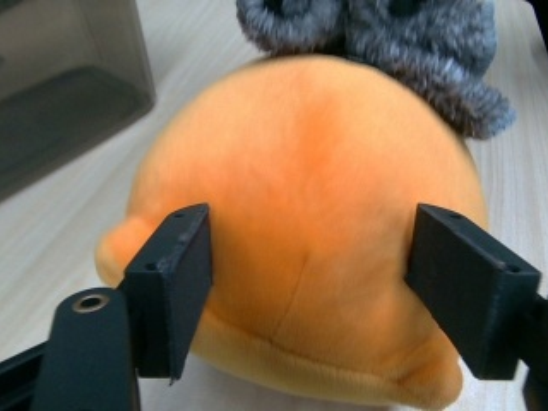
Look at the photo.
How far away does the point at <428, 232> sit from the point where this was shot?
8.8 cm
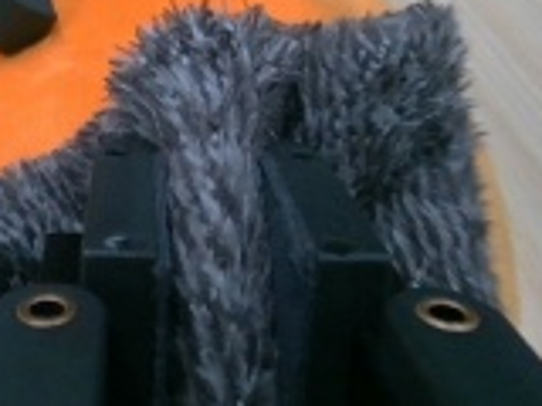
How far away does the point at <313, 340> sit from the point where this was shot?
7.5 cm
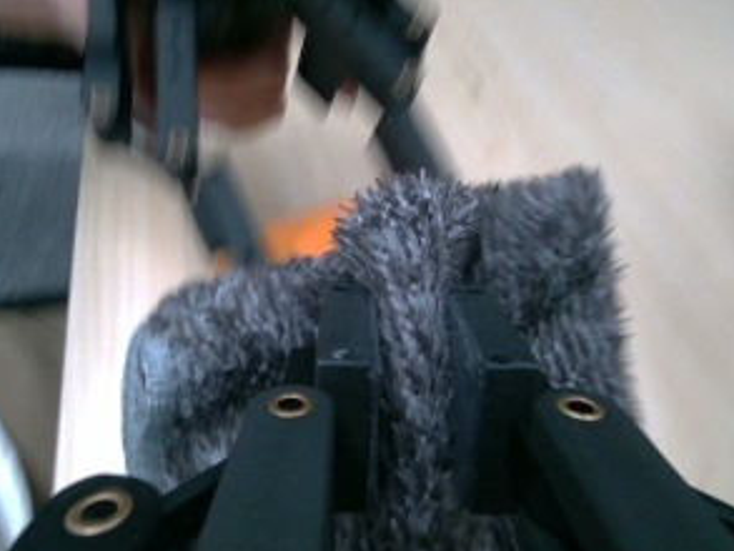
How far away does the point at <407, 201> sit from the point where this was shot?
9.1 cm
